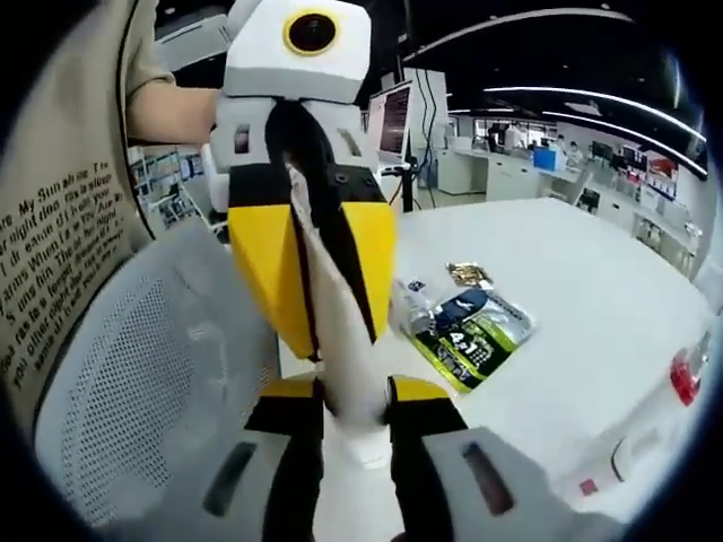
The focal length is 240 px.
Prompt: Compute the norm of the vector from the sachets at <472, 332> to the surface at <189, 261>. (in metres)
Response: 0.336 metres.

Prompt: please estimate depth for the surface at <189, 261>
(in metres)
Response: 0.217 metres.

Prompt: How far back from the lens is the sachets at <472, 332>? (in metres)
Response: 0.251 metres.

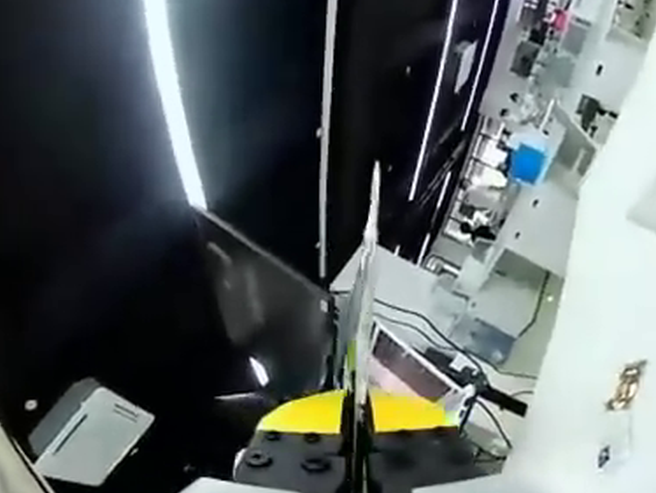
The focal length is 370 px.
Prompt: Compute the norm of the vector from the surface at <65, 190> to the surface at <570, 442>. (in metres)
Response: 2.293 metres.

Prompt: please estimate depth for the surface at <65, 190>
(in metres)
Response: 1.672 metres.

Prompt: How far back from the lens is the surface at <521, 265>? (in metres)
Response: 3.413 metres.

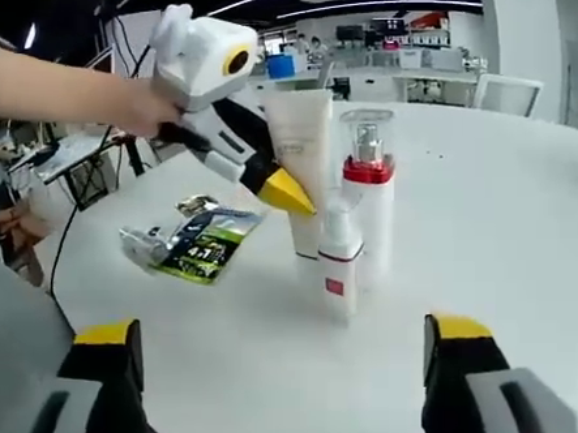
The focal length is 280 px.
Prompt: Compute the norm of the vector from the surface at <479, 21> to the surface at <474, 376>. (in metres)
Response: 5.809 metres.

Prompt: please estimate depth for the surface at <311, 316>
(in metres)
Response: 0.248 metres.

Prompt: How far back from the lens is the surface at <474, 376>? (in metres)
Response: 0.056 metres.

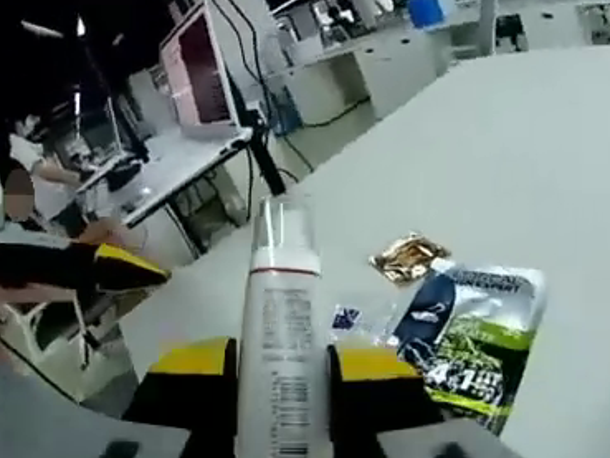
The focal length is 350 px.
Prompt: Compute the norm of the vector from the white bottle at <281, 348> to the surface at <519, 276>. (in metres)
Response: 0.248 metres.

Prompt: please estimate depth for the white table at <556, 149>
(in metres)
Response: 0.373 metres.

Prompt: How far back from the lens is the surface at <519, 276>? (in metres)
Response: 0.260 metres.

